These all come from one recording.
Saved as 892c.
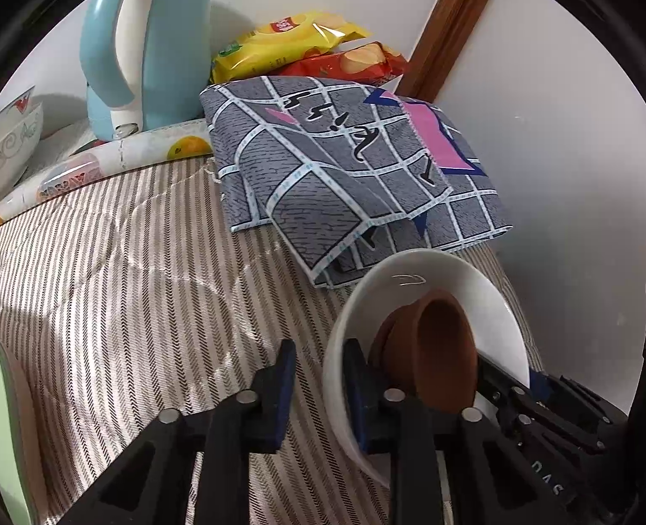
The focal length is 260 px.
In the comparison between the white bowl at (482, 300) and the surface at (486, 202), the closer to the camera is the white bowl at (482, 300).
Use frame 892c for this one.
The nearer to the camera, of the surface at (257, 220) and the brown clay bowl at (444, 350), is the brown clay bowl at (444, 350).
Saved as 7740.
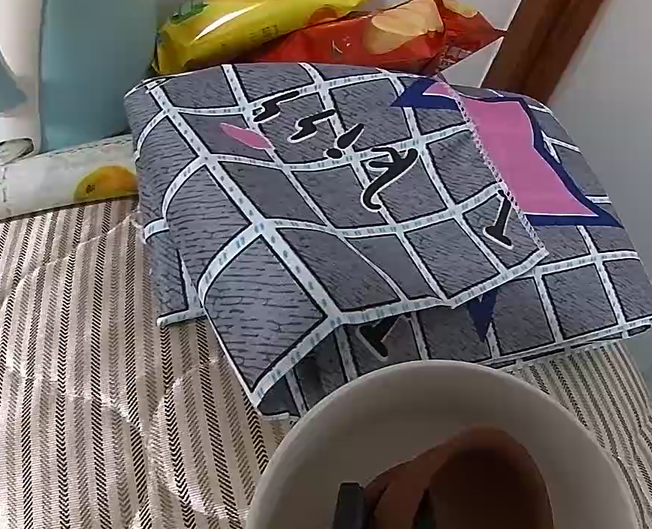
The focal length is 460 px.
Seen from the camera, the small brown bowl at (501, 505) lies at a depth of 10.9 cm.
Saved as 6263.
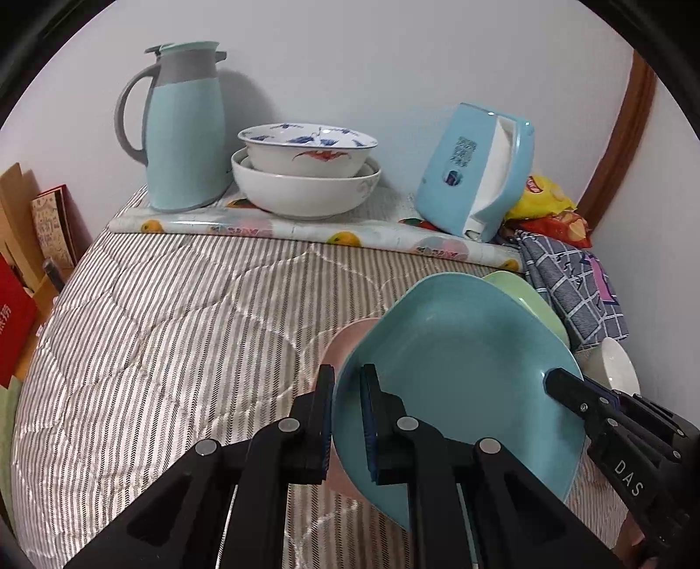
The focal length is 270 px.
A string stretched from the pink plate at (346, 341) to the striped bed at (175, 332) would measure 15.2 cm.
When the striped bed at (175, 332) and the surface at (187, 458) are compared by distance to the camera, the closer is the surface at (187, 458).
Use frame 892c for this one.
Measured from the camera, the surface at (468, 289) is 13.3 cm away.
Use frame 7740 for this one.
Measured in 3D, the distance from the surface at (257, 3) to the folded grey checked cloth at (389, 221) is 18.9 cm.
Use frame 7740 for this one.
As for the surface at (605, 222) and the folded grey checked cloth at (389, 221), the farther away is the surface at (605, 222).
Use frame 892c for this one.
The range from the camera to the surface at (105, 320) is 11.0 cm.
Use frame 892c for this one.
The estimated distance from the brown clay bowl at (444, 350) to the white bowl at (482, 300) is 4.3 cm.
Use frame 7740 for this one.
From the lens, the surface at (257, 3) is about 27.3 cm away.
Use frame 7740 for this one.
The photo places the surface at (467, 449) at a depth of 10.9 cm.
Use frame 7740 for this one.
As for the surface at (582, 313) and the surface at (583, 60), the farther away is the surface at (583, 60).
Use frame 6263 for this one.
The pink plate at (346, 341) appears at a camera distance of 20.7 cm.
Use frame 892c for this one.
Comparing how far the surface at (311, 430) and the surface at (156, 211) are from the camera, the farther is the surface at (156, 211).
